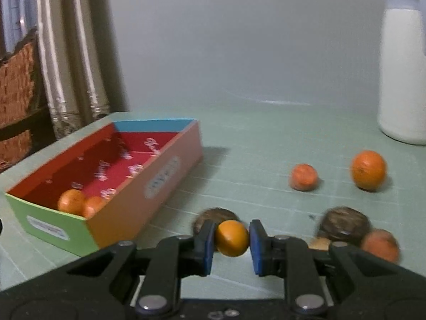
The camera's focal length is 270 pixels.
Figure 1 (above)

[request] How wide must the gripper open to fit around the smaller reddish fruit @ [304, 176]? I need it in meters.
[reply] 0.033 metres or so.
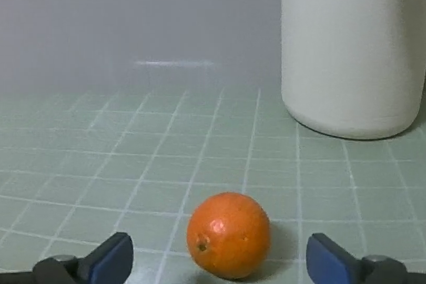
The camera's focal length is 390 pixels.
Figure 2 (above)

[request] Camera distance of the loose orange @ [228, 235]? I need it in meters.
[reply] Looks like 0.172 metres.
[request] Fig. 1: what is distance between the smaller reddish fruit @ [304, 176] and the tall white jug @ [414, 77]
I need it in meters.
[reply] Best guess: 0.235 metres.
